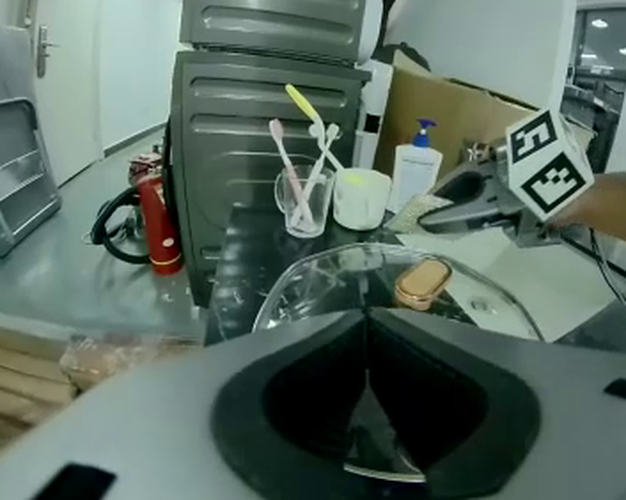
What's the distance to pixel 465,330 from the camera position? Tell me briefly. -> From where the picture was taken, pixel 465,330 is about 0.086 meters away.
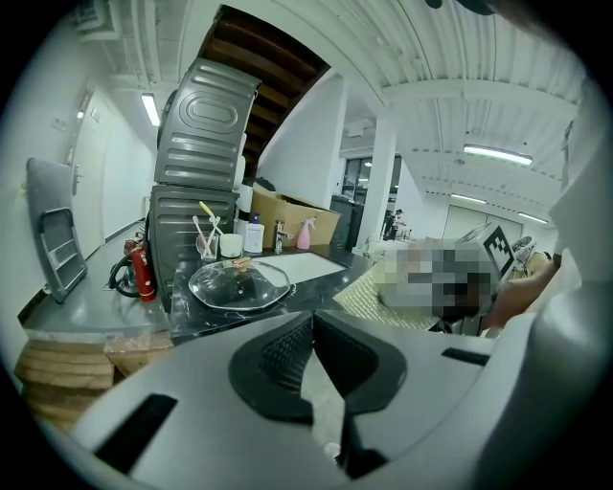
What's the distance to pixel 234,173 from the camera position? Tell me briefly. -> From where the picture was taken, pixel 234,173 is about 0.815 meters away.
